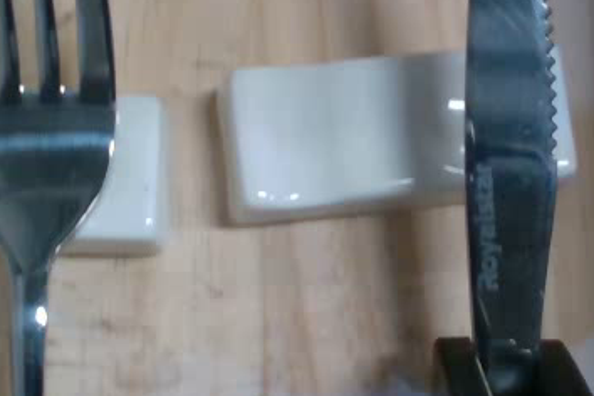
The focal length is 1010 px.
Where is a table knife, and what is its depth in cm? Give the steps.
Position in the image: (514, 165)
Edges: (465, 93), (554, 93)
Span in pixels = 554 - 465 = 89 px
Physical span ≈ 1.5 cm
Distance = focal length * physical span / span in pixels = 1010 * 1.5 / 89 = 17.0 cm
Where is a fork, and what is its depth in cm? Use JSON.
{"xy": [26, 165], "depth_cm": 20.3}
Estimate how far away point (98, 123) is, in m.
0.207
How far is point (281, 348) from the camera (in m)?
0.225
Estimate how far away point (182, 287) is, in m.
0.225
